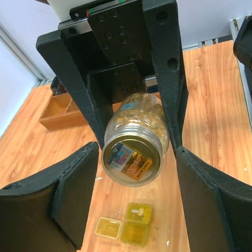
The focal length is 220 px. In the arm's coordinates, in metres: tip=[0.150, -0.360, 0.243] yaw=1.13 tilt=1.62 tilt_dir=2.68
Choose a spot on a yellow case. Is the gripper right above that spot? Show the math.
Yellow case: pixel (137, 231)
Going straight down, the gripper lands at: (136, 148)
Gap right in the image ≈ -0.092 m
Gap up in the image ≈ 0.013 m (measured in the arm's xy plane; from this camera angle, the point appears below the landing spot)
Image right, in the arm's axes = (cos(yaw), sin(yaw)) = (cos(1.13), sin(1.13)) = (0.427, 0.904)
Image up, in the arm's axes = (-sin(yaw), cos(yaw)) = (-0.904, 0.427)
Move = gap right * image right + gap up * image up = -0.092 * (0.427, 0.904) + 0.013 * (-0.904, 0.427) = (-0.051, -0.078) m
Target = tip + move = (0.150, -0.360) + (-0.051, -0.078) = (0.099, -0.438) m
Length of the move = sqrt((-0.051)^2 + (-0.078)^2) = 0.093 m
Lined up (within 0.02 m)? 0.093 >= 0.02, so no
